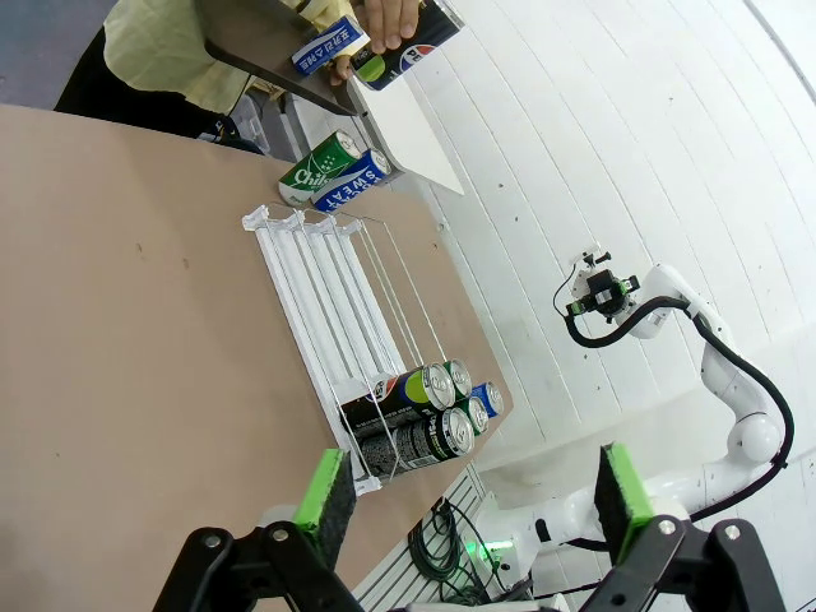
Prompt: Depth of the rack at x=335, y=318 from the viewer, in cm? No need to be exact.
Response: 64cm

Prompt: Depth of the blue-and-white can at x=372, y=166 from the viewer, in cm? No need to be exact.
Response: 67cm

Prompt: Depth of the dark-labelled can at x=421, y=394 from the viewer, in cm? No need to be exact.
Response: 49cm

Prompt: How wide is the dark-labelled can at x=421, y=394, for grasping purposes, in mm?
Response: 52mm

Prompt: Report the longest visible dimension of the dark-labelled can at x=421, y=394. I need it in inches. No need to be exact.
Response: 5in

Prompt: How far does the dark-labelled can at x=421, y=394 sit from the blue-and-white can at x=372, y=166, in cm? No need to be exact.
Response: 36cm

